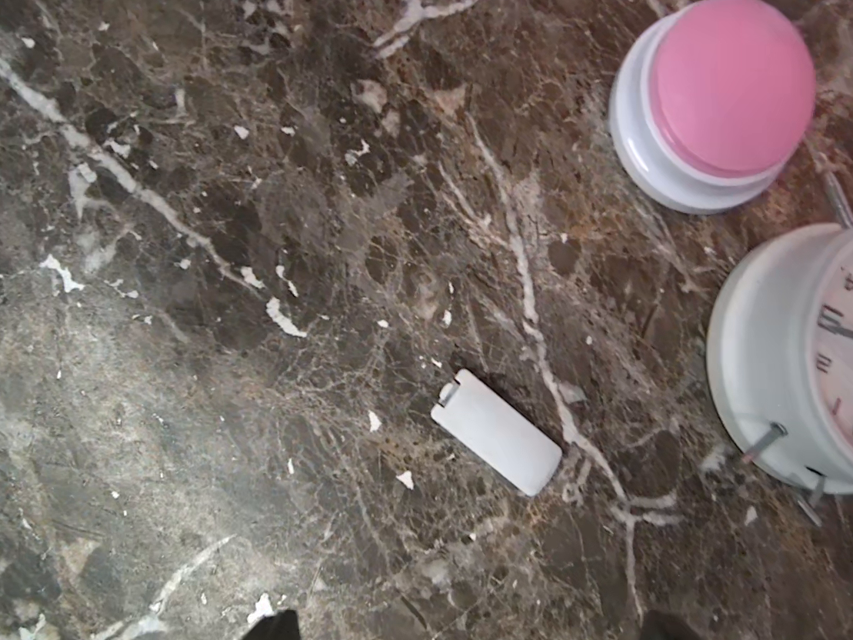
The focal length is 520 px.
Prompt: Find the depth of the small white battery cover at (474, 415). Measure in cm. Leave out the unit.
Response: 22.6

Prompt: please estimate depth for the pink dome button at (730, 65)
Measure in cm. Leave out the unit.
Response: 21.5

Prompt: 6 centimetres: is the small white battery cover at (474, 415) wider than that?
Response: No.

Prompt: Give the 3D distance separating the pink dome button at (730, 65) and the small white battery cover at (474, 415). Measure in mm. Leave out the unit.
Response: 174

